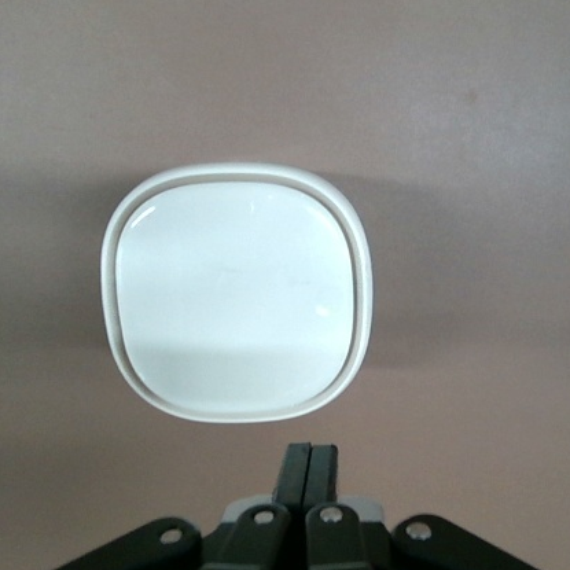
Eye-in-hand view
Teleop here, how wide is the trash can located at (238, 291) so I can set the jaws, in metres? roughly 0.132 m
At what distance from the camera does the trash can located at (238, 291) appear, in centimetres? roughly 25.9 cm
